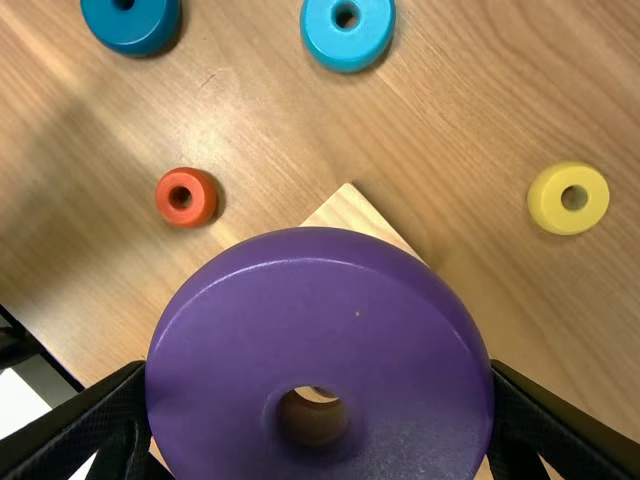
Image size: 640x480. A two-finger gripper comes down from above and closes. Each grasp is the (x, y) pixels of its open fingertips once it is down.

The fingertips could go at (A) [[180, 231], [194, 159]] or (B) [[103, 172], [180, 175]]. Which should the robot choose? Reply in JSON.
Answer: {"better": "A", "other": "finger_hits_object"}

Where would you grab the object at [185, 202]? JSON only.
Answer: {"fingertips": [[187, 153], [194, 239]]}

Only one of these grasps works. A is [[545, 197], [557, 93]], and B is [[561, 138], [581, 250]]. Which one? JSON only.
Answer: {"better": "B", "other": "finger_hits_object"}

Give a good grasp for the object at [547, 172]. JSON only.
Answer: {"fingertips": [[553, 247], [566, 146]]}

